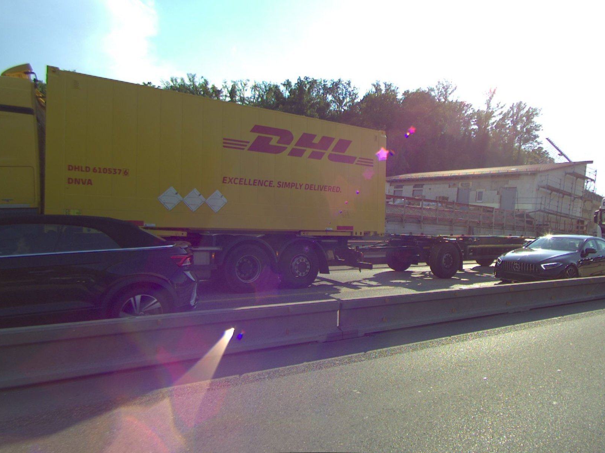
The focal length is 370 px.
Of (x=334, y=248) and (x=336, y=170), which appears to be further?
(x=334, y=248)

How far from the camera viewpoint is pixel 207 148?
781 cm

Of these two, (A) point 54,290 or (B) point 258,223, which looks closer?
(A) point 54,290

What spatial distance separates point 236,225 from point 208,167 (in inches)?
51.6

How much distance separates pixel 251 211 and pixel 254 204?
17 centimetres

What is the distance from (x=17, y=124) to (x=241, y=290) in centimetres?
480

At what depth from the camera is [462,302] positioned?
6.24 metres

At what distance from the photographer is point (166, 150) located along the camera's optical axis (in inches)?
293

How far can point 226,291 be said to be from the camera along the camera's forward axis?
8.03m

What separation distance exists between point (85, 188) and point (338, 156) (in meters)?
5.46

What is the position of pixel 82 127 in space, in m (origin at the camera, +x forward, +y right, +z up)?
(6.76, -3.84, 1.68)

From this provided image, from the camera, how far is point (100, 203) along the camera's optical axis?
6921mm

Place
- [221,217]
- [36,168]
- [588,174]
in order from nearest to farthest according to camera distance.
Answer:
[36,168], [221,217], [588,174]

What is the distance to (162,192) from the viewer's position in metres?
7.39

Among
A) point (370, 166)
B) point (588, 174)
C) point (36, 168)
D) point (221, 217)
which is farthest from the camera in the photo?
point (588, 174)

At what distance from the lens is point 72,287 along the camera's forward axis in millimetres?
4408

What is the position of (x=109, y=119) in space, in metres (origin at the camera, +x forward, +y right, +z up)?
(7.01, -3.52, 1.88)

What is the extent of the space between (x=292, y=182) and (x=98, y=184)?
3871mm

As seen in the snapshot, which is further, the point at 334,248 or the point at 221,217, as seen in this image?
the point at 334,248

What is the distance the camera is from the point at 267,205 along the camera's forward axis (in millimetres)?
8402

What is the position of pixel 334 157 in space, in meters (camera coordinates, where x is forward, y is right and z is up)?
(9.24, 0.79, 1.65)

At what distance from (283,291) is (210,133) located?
3560mm

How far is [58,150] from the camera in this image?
6.63 m
